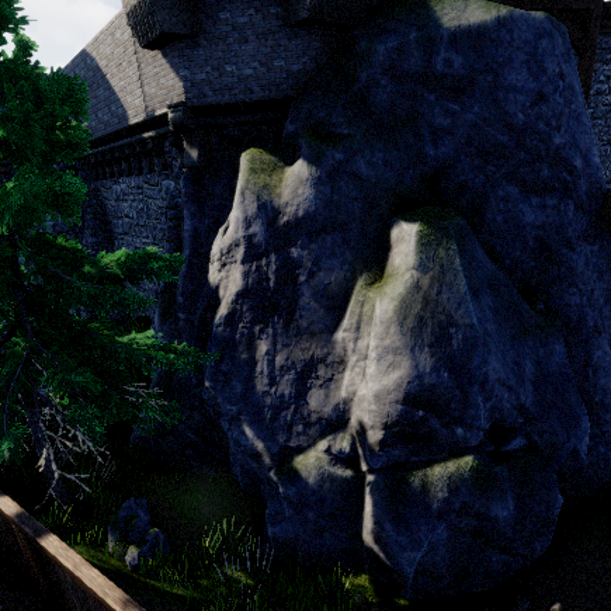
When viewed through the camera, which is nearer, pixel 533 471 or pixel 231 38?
pixel 533 471

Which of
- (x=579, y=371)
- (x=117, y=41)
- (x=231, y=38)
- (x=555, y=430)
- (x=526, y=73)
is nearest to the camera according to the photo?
(x=555, y=430)

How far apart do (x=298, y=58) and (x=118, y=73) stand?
237 inches

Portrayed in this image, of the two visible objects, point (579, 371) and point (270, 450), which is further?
point (579, 371)

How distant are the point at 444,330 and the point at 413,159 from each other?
372cm

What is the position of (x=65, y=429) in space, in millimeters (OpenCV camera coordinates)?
(-6215, 3253, 11470)

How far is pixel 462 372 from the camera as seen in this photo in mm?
7386

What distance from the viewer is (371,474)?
771 cm

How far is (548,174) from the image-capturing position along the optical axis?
956 cm

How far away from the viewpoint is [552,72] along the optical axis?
9942 mm

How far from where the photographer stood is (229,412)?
9.02 m

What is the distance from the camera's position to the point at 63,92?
682 cm

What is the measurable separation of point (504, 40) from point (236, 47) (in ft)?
18.6

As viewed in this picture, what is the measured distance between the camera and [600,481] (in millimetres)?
8855

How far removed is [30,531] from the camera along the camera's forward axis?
499 cm

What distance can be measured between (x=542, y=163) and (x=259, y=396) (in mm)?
7530

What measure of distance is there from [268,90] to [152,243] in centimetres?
746

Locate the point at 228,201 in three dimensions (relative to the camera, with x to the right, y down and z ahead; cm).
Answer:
(-188, -247, 1143)

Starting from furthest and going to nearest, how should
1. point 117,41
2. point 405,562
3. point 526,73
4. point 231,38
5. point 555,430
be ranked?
point 117,41, point 231,38, point 526,73, point 555,430, point 405,562

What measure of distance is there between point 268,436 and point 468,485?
3.73 m

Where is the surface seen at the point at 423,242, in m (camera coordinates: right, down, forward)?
(2.08, -1.06, 8.04)

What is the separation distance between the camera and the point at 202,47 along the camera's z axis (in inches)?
418

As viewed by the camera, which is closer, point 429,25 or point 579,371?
point 579,371
